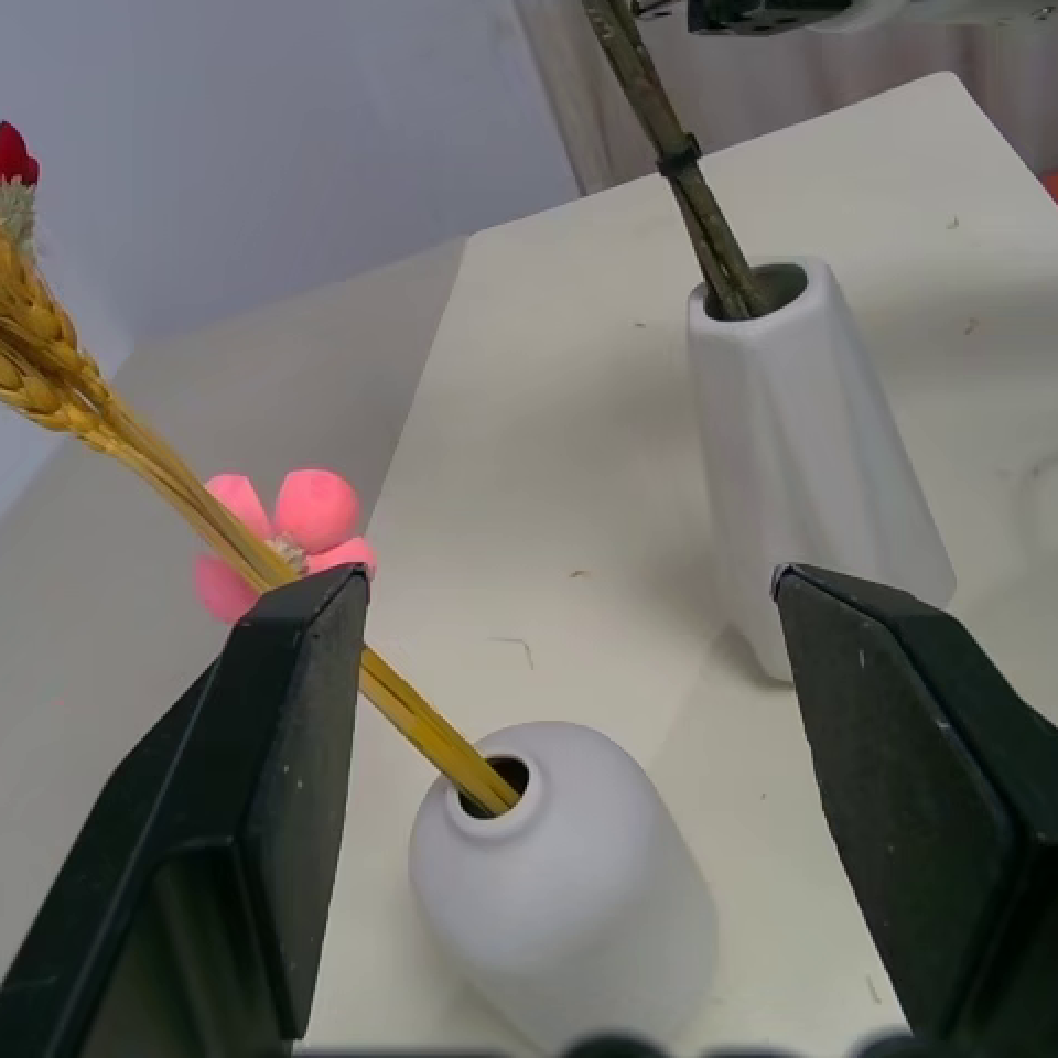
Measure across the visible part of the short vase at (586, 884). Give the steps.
Real size ≈ 7.0 cm
Edge pixels: (458, 970), (675, 826)
Size in pixels = √((675 − 458)² + (970 − 826)²) = 260 px
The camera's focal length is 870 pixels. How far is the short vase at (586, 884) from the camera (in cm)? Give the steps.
Depth = focal length × real size ÷ size in pixels = 870 × 7.0 ÷ 260 = 23.4 cm
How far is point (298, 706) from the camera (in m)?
0.072
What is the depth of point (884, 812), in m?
0.078
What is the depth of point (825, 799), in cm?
9.5
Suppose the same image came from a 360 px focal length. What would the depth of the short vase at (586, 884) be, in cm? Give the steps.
Depth = focal length × real size ÷ size in pixels = 360 × 7.0 ÷ 260 = 9.7 cm
